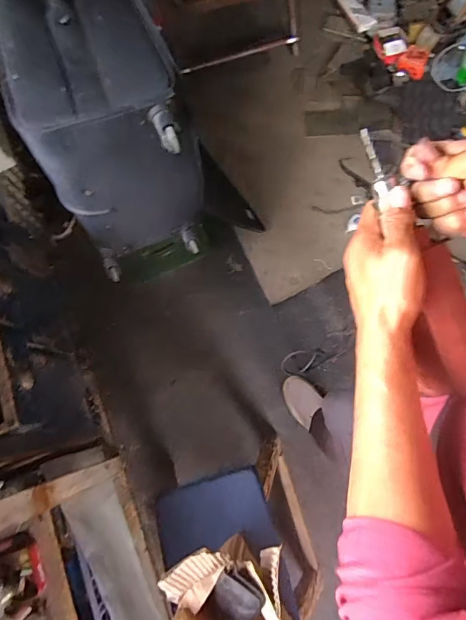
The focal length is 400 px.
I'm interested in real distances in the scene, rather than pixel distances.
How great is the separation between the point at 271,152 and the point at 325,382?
82.3 centimetres

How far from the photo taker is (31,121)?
1.841ft

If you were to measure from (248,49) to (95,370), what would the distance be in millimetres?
1279

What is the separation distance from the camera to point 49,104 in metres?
0.575

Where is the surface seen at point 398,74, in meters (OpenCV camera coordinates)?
(0.595, -0.851, 1.377)

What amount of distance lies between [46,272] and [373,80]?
129.5 cm

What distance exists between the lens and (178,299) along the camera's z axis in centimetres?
130.3

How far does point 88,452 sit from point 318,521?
63.8 centimetres

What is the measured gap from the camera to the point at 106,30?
60.5 cm

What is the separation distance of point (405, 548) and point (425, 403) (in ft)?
0.637

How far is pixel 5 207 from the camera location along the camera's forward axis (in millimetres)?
1090

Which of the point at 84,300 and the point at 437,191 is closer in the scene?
the point at 437,191

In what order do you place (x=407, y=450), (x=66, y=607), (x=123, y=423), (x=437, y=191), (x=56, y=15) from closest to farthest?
1. (x=407, y=450)
2. (x=437, y=191)
3. (x=56, y=15)
4. (x=66, y=607)
5. (x=123, y=423)

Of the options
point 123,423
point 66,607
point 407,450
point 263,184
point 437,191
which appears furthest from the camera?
point 263,184

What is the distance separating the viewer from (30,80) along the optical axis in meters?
0.585

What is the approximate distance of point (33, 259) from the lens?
1166 millimetres

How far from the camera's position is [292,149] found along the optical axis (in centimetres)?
142.7

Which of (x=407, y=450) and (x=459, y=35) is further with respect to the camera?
(x=459, y=35)

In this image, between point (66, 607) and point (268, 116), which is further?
point (268, 116)

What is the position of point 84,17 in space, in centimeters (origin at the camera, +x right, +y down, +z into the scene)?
(-24.4, -47.9, 61.3)

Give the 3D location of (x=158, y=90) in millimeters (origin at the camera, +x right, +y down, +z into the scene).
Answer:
(-117, -344, 599)

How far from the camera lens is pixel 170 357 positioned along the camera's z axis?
1283mm

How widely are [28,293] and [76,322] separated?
0.160 m
